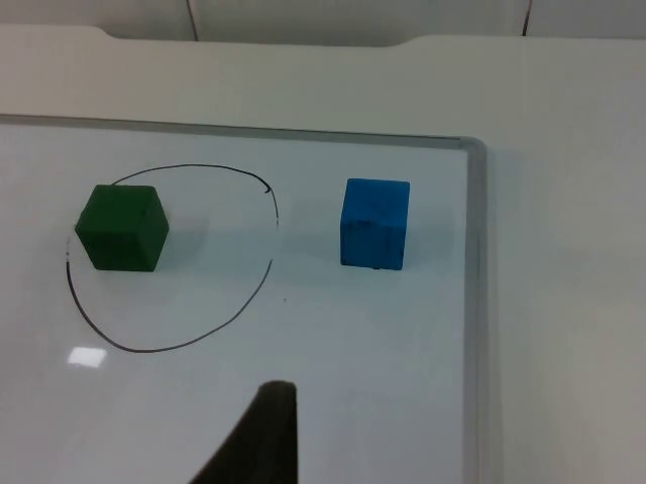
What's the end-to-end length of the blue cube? 2.7 in
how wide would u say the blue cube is 1.9 in
